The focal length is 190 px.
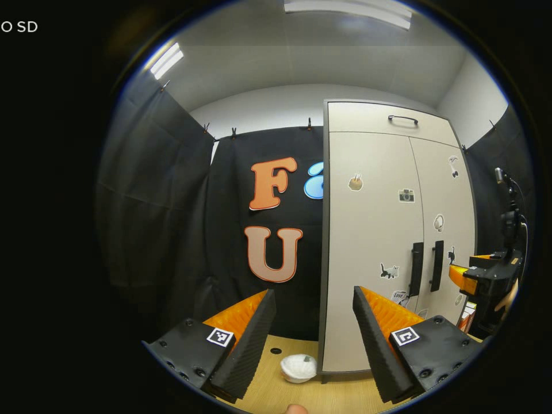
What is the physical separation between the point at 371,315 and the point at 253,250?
102.1 cm

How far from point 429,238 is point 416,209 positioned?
0.104 m

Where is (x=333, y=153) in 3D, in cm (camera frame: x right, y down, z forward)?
(15.3, -16.8, 46.8)

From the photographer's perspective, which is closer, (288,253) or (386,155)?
(386,155)

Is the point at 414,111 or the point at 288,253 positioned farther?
the point at 288,253

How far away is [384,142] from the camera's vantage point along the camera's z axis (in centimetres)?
42.8

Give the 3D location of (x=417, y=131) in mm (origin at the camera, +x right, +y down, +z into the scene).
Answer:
(431, -281, 403)

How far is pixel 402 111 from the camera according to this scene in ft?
1.386

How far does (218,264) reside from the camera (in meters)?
1.158

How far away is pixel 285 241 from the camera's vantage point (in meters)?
0.986

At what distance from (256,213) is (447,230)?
3.158 ft

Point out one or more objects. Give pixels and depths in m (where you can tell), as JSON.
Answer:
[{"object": "handles", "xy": [437, 267], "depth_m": 0.330}, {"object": "wooden floor", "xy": [313, 397]}]

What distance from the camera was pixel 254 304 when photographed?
119 mm

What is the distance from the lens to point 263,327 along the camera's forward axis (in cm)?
10.2

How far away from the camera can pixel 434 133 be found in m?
0.386

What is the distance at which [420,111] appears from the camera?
409 mm

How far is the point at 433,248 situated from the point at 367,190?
0.272 m
